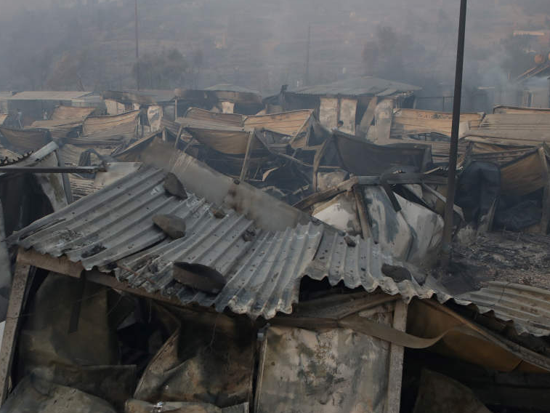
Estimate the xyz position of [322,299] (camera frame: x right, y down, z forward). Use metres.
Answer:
(0.29, 0.59, 3.66)

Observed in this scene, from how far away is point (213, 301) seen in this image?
11.4 feet

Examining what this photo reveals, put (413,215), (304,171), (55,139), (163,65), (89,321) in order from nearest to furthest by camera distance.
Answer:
(89,321), (413,215), (304,171), (55,139), (163,65)

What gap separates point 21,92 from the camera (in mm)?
32748

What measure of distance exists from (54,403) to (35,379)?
11.7 inches

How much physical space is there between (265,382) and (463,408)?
1334mm

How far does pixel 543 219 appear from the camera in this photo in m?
12.3

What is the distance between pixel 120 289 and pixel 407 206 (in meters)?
6.24

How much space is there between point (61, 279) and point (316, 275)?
1.98 m

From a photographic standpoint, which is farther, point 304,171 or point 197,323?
point 304,171

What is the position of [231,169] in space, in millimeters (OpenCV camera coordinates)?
(-1211, -1028, 14945)

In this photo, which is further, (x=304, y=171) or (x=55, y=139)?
(x=55, y=139)

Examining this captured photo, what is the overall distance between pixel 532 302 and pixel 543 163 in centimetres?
831

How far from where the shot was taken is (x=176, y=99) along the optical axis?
85.9ft

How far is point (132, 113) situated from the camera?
1859 centimetres

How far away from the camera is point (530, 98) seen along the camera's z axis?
28.6 m

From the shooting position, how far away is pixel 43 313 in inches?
161

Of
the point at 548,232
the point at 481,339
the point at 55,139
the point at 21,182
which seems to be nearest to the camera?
the point at 481,339

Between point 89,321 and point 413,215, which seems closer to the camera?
point 89,321

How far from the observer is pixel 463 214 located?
12.1 m

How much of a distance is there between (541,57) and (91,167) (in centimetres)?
3154

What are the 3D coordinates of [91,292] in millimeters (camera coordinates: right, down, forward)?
(-1422, 672, 4151)

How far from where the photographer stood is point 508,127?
15021 mm
